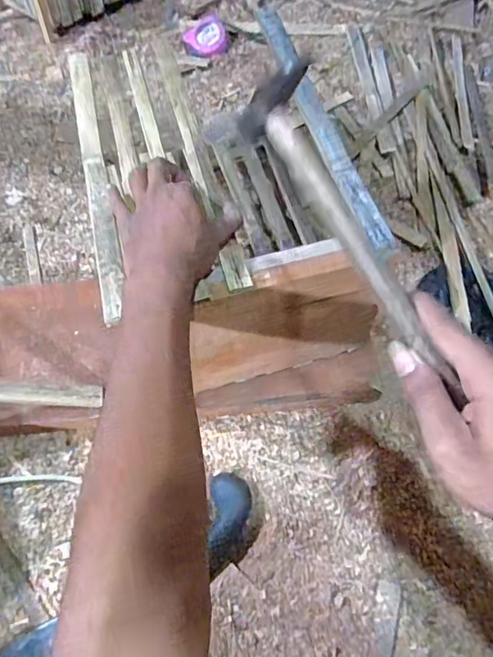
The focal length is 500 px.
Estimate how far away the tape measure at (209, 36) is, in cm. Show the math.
Opposite edges: (185, 48), (226, 29)
Physical span: about 9.1 cm
Apparent span = sqrt((226 - 185)^2 + (48 - 29)^2) = 45 px
Depth = focal length * physical span / apparent span = 500 * 9.1 / 45 = 101.1 cm
